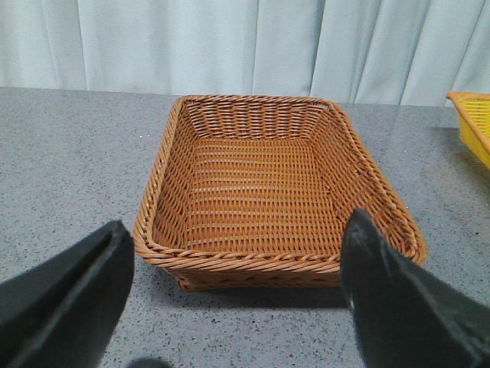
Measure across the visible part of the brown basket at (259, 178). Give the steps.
Actual size ~ 24.1 cm
Edge pixels: (145, 194), (390, 186)
Size in the image = sqrt((390 - 145)**2 + (194 - 186)**2) = 245 px
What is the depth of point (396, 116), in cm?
71.2
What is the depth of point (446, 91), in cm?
75.4
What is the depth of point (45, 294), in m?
0.069
